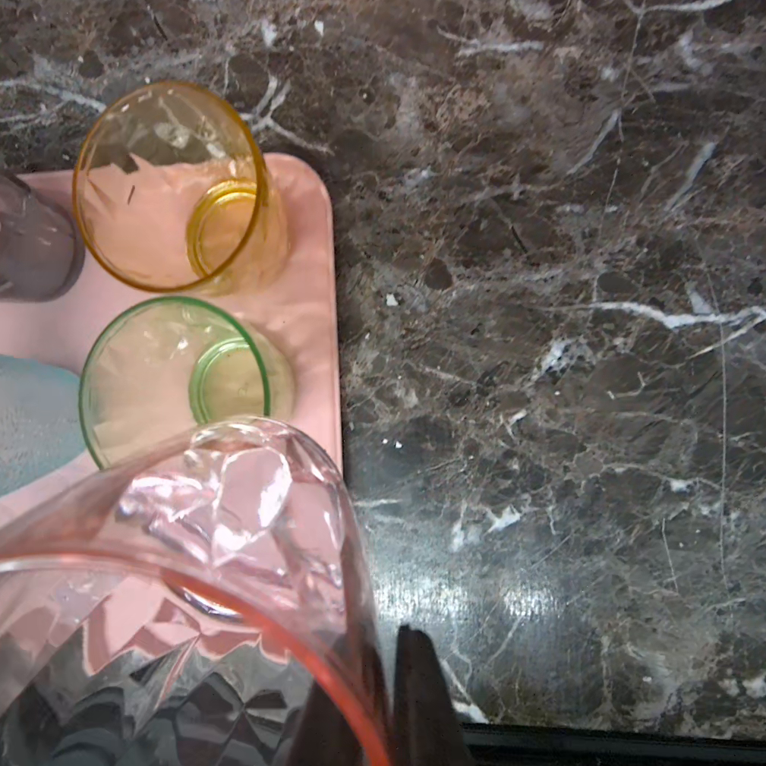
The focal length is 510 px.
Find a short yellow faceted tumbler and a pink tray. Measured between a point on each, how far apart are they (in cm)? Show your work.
Short yellow faceted tumbler: pixel (203, 211), depth ≈ 30.4 cm
Pink tray: pixel (52, 331), depth ≈ 31.9 cm
Gap in the image plane ≈ 11.9 cm
Depth gap = 31.9 − 30.4 = 1.5 cm
Straight-line distance = √(gap in the image plane² + depth gap²) = √(11.9² + 1.5²) = 12.0 cm
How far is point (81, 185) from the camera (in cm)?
22.0
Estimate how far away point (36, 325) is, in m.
0.32
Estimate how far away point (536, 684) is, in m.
0.29
